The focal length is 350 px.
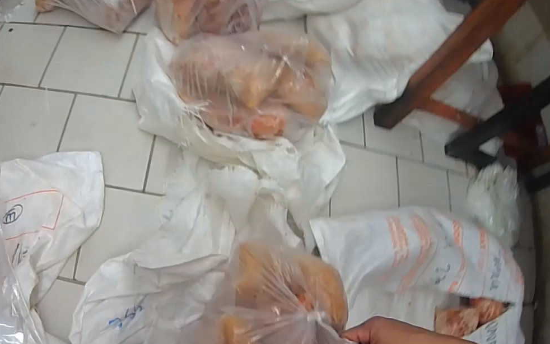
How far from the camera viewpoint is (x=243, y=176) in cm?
59.0

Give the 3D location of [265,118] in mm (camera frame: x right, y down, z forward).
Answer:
(-15, -92, 592)

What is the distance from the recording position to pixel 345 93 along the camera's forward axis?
83.6cm

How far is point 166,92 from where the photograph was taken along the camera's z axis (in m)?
0.641

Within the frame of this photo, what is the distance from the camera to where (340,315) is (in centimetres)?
44.6

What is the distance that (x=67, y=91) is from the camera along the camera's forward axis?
66.9cm

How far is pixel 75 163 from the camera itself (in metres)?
0.597

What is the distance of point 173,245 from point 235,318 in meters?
0.241

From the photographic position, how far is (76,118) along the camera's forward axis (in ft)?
2.162

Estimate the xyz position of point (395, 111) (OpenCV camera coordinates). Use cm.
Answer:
(32.4, -15.6, 86.8)

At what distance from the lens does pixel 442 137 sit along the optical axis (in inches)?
38.58

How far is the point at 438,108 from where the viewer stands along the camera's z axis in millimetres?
838

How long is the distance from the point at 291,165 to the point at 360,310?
0.332m

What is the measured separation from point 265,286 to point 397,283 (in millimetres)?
394

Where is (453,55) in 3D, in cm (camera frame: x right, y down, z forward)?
(39.6, -24.3, 64.4)

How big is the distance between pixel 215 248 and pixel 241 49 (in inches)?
15.28

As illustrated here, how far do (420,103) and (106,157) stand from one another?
76.2 cm
